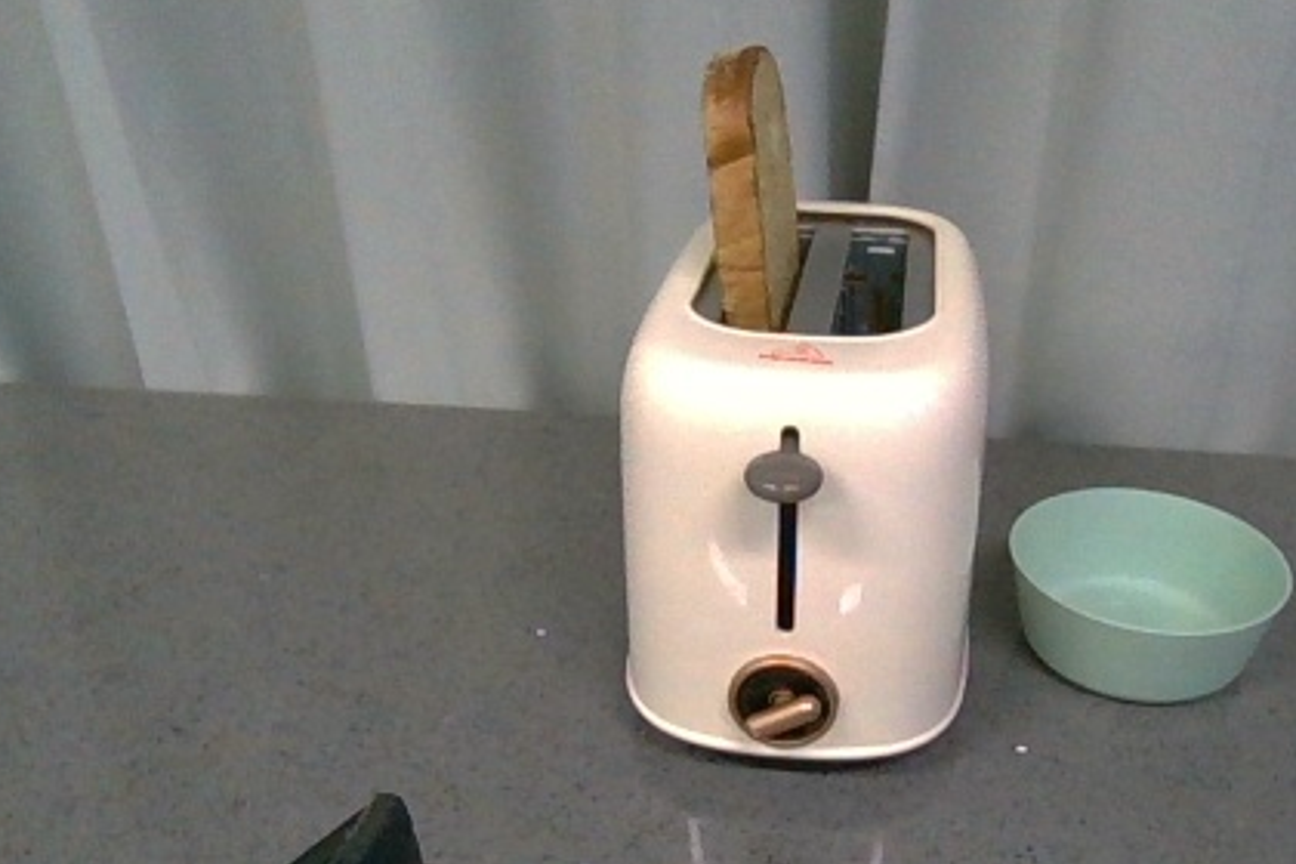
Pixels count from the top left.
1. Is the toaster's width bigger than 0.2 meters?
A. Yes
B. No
B.
